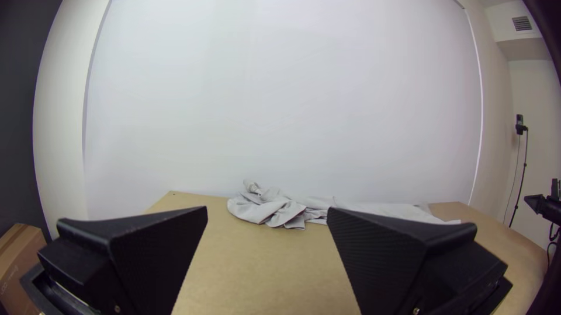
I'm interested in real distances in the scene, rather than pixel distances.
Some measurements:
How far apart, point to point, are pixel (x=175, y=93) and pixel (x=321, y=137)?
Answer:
436 millimeters
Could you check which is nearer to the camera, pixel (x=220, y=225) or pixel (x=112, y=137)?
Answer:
pixel (x=220, y=225)
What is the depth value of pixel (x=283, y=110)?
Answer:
540 millimeters
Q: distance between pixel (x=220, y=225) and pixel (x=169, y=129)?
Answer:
309 millimeters
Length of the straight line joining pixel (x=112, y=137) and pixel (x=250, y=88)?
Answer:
466 millimeters
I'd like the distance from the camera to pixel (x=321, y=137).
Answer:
564 millimeters
